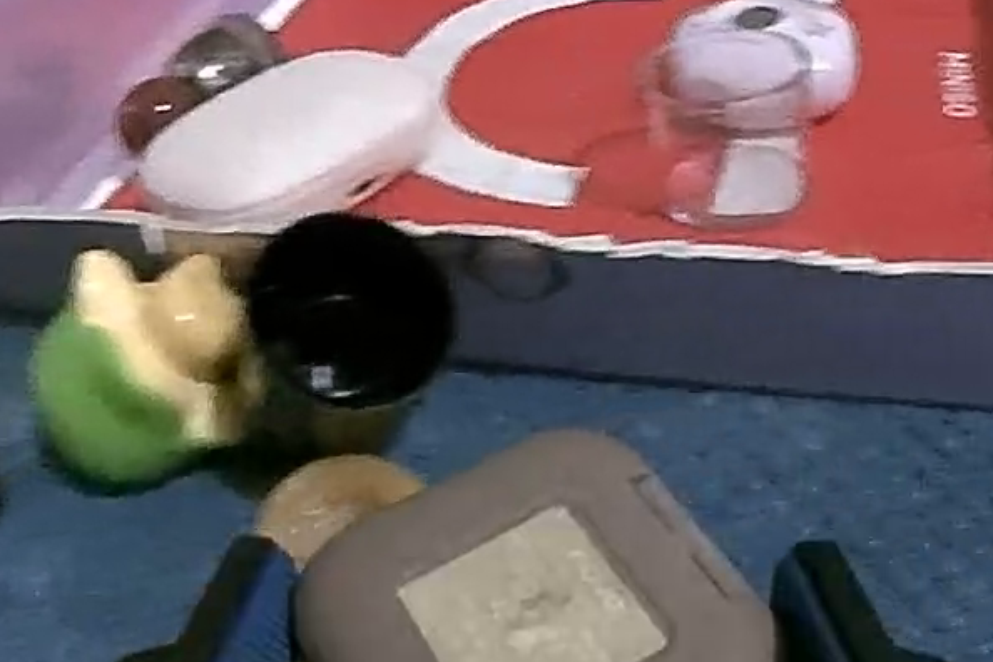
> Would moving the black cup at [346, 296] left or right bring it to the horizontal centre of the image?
Right.
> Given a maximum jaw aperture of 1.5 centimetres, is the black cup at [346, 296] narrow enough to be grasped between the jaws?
No.
